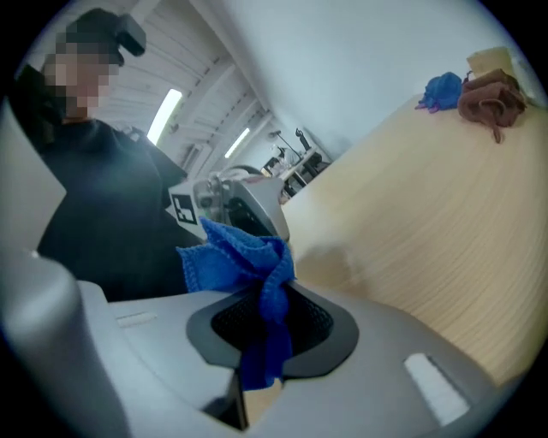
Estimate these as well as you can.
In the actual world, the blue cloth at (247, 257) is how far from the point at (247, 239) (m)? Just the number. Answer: 0.015
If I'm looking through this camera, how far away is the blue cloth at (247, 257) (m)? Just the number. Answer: 0.094
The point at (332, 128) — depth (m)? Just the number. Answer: 1.419
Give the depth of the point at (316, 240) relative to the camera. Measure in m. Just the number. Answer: 0.240
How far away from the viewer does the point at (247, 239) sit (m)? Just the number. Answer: 0.103
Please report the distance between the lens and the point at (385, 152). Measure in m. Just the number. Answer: 0.234
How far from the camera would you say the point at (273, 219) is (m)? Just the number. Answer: 0.143
